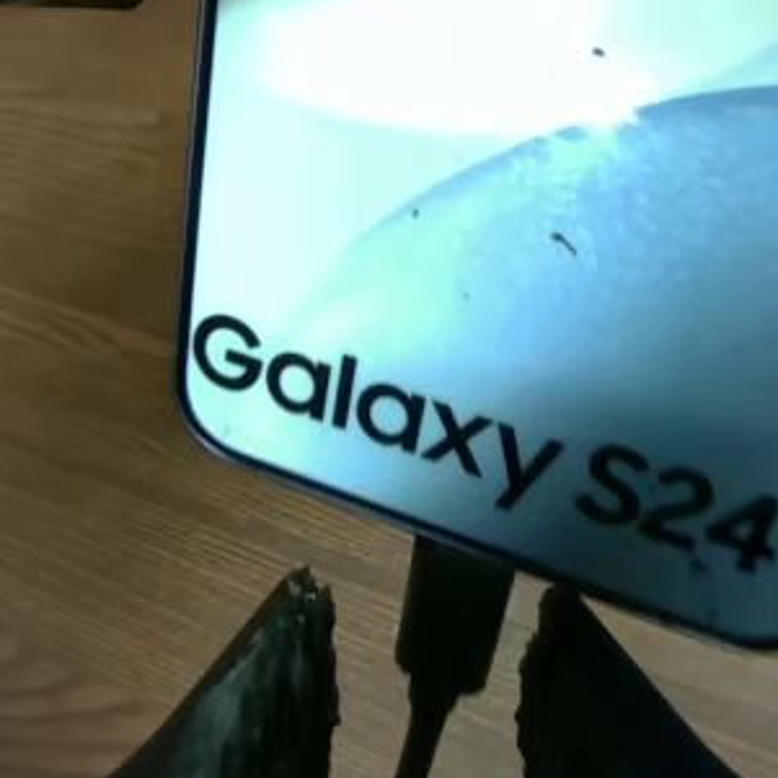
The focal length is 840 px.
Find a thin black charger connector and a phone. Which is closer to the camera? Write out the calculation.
Thin black charger connector: at (461, 582), depth: about 9.7 cm
Phone: at (634, 120), depth: about 6.4 cm
Compare the depths: 6.4 < 9.7
Closer: phone
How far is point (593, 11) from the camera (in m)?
0.062
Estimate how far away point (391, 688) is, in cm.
35.4
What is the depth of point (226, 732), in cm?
6.0
